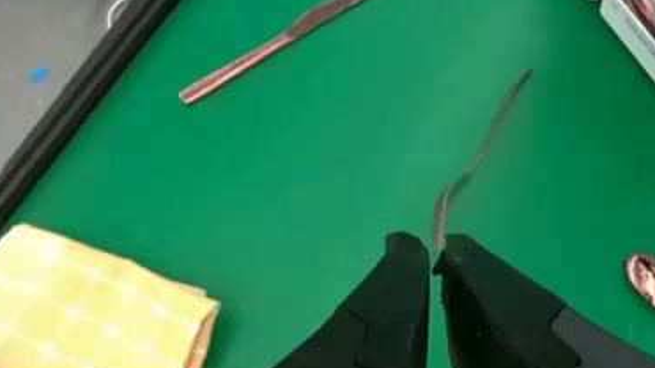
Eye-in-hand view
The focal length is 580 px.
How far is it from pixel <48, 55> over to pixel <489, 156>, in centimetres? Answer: 144.6
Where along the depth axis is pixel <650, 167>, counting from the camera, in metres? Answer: 0.479
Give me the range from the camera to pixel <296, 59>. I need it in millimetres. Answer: 543
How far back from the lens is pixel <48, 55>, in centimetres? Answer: 159.3
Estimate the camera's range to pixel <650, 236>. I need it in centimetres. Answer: 45.7
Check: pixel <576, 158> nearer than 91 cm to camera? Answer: Yes.
